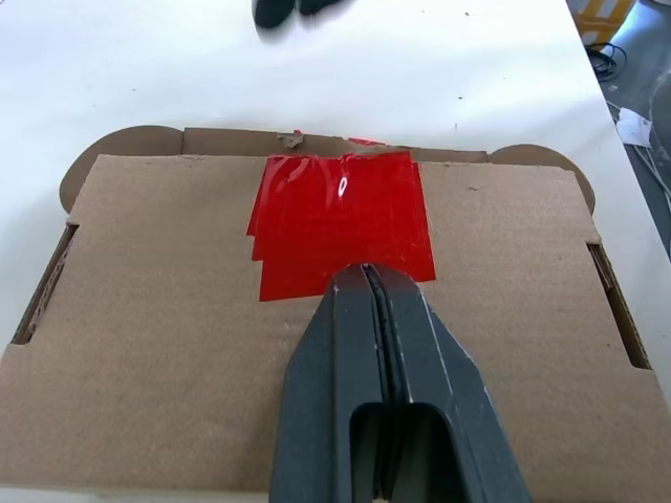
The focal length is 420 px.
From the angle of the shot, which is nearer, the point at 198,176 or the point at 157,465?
the point at 157,465

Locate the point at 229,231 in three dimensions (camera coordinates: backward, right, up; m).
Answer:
(-0.117, -0.030, 0.006)

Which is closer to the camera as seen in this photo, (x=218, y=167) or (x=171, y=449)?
(x=171, y=449)

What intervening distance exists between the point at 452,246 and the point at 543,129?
0.471 ft

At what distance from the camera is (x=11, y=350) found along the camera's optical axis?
94 mm

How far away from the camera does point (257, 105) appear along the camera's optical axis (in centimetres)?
23.1

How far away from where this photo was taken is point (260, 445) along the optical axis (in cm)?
8.1

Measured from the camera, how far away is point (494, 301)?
0.103 meters

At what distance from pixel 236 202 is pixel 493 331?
0.079m

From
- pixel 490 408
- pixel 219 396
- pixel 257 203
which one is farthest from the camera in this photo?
pixel 257 203

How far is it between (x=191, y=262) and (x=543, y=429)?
9.2 cm

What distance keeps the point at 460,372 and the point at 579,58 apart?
26.5 cm

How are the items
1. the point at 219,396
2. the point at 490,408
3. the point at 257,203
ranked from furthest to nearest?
the point at 257,203 → the point at 219,396 → the point at 490,408

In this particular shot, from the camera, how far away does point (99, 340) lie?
9.6 centimetres

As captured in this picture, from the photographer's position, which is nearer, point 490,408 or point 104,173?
point 490,408

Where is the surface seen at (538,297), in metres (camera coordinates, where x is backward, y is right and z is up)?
(-0.104, 0.051, -0.011)

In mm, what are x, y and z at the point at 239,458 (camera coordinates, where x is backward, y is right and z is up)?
(-80, -19, -40)

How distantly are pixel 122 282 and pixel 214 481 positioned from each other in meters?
0.056

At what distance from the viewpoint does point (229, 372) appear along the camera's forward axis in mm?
91

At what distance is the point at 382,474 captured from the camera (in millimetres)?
65

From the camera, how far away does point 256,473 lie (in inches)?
3.09

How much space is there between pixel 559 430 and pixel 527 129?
17.4 centimetres

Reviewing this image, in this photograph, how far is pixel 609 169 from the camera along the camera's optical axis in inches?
7.92
